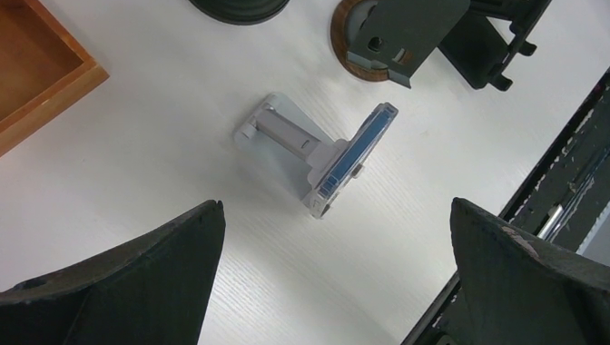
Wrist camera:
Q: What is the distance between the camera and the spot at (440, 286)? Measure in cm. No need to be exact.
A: Roughly 44 centimetres
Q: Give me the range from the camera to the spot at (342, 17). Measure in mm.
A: Roughly 379 millimetres
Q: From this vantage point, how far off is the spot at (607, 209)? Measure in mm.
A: Roughly 506 millimetres
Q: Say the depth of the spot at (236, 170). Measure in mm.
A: Roughly 365 millimetres
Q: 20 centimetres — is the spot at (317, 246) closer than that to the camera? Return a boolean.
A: False
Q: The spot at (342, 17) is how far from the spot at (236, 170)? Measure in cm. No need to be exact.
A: Roughly 18 centimetres
